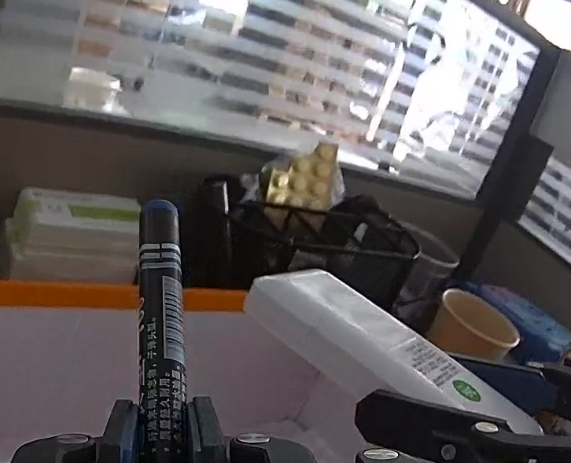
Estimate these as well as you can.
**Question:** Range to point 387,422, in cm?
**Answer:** 18.5 cm

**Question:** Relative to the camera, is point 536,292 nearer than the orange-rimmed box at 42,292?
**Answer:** No

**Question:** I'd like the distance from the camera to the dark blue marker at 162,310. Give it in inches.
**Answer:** 5.1 in

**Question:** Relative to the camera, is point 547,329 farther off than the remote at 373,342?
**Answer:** Yes

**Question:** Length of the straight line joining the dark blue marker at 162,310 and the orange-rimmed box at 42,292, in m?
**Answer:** 0.141 m

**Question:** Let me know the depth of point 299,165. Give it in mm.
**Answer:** 508 mm

